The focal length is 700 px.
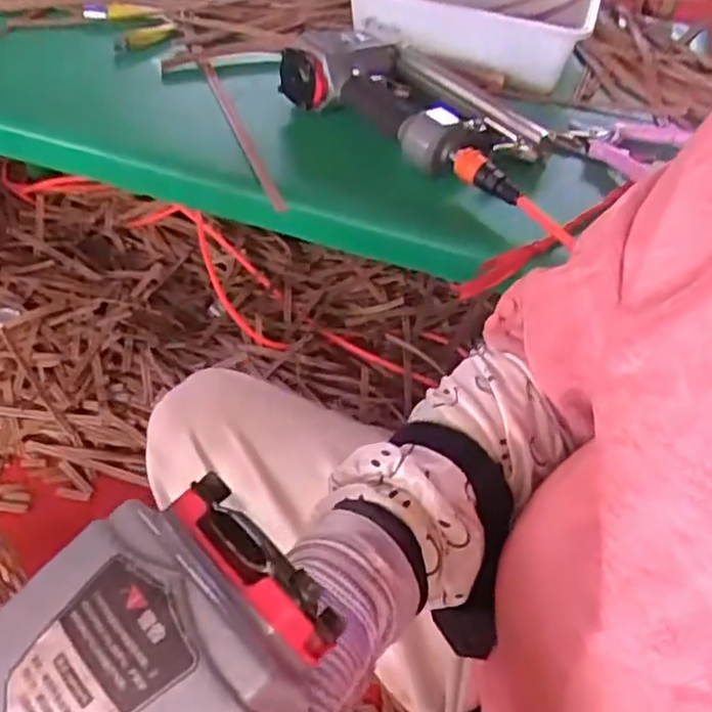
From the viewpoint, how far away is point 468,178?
60.0cm

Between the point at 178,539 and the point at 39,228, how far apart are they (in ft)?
4.260

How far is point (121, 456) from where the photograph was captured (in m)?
1.003

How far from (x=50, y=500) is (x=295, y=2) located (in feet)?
2.357

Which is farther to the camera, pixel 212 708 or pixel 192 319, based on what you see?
pixel 192 319

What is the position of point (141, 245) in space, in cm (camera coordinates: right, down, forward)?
(-39.8, -20.6, 130.4)

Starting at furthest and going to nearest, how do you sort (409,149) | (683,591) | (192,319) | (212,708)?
(192,319)
(409,149)
(683,591)
(212,708)

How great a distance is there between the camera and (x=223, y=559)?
0.533 feet

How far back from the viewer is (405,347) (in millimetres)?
1142

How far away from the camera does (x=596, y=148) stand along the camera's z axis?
67.7 centimetres

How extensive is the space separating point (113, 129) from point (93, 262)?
48.7 centimetres

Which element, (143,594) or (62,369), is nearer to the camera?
(143,594)

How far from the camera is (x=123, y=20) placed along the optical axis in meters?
0.787

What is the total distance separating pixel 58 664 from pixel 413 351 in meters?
0.999

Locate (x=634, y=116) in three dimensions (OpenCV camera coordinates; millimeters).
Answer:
(296, -254, 744)

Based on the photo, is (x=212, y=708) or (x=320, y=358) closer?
(x=212, y=708)

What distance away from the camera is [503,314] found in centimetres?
37.8

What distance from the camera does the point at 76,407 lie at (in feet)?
3.357

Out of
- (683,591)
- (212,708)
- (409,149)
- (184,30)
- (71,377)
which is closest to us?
(212,708)

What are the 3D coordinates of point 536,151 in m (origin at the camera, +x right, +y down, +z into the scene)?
(0.166, -0.188, 0.646)

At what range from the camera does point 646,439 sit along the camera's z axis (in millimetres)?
219

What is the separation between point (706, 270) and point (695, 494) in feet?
0.234

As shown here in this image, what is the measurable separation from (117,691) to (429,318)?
1.057 m
